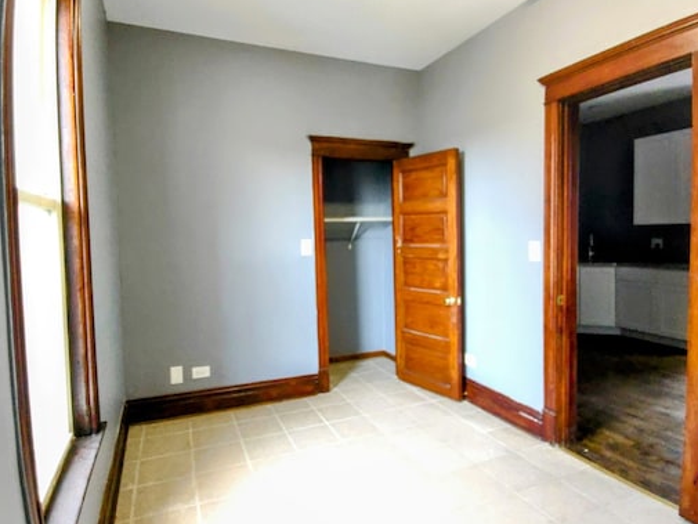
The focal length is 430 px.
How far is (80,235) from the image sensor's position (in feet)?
5.56

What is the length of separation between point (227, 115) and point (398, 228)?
1.70 meters

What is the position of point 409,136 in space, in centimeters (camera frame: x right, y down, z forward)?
(57, -117, 398)

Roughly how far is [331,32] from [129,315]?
8.28ft

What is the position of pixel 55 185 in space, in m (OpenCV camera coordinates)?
(-1.08, -0.28, 1.64)

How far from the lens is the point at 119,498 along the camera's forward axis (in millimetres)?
2306

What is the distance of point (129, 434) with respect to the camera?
9.94ft

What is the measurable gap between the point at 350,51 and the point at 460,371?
2.73 metres

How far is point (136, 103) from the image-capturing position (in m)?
3.10

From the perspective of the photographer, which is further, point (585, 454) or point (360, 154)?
point (360, 154)

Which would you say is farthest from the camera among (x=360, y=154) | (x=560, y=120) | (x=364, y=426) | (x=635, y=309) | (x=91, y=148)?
(x=635, y=309)

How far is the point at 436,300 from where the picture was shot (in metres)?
3.56

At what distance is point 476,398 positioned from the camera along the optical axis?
3.34m

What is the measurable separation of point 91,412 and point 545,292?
2.46 m

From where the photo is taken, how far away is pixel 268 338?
11.6 ft

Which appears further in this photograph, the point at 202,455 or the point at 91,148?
the point at 202,455

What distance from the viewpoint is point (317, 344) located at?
3.68 metres

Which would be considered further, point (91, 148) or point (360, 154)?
point (360, 154)

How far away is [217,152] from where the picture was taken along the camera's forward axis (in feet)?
10.9

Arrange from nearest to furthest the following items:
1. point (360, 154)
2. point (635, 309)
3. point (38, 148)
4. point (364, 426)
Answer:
point (38, 148), point (364, 426), point (360, 154), point (635, 309)

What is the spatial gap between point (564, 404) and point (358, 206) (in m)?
2.72

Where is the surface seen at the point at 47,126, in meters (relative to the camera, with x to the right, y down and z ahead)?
(-1.09, -0.49, 1.60)

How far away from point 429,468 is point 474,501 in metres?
0.36
